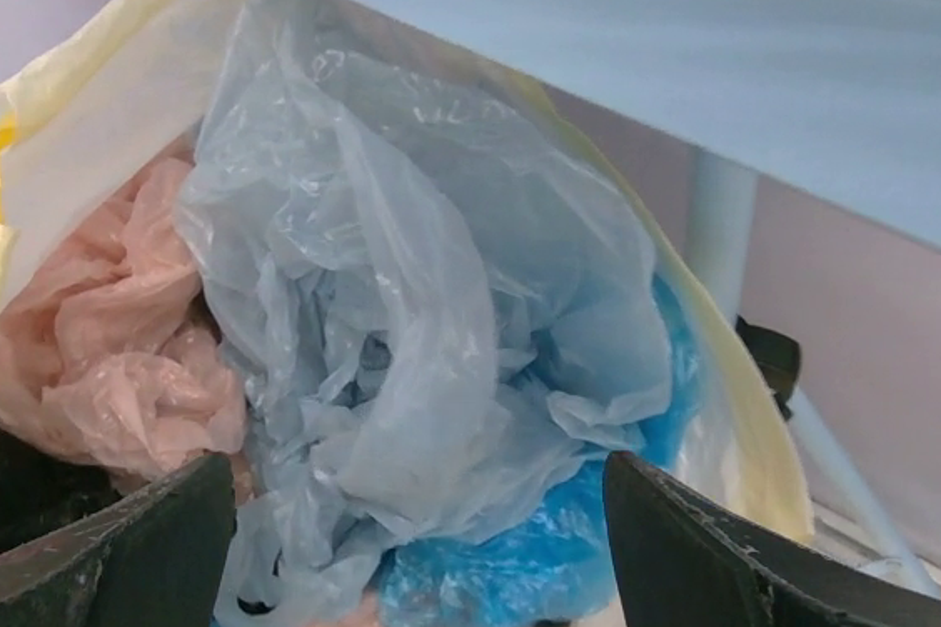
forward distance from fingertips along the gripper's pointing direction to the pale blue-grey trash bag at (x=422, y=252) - 3 in
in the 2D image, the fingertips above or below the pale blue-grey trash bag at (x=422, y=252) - below
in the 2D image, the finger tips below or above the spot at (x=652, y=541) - above
